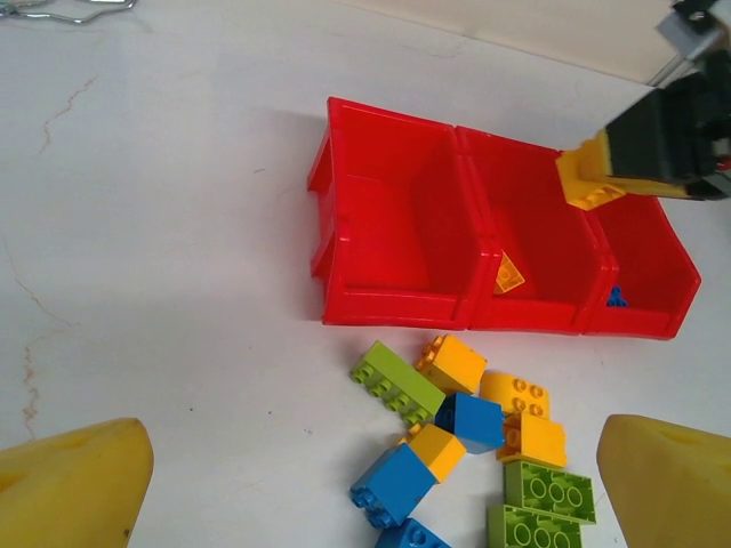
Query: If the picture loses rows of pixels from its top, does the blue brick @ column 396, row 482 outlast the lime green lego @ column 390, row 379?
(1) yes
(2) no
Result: 1
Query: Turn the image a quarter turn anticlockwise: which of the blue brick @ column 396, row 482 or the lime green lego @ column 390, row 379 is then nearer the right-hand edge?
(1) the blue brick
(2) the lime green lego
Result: 1
